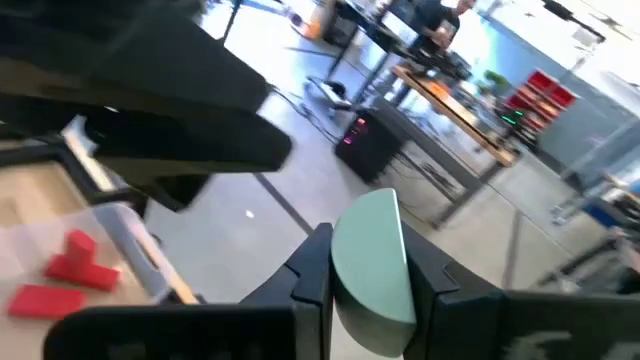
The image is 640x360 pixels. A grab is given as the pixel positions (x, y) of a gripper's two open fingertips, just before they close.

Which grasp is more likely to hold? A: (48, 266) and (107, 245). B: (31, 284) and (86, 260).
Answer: A

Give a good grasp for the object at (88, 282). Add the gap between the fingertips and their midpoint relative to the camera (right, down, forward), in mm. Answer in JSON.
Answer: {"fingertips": [[45, 242], [112, 259]], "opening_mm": 71, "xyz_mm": [-291, 83, 380]}

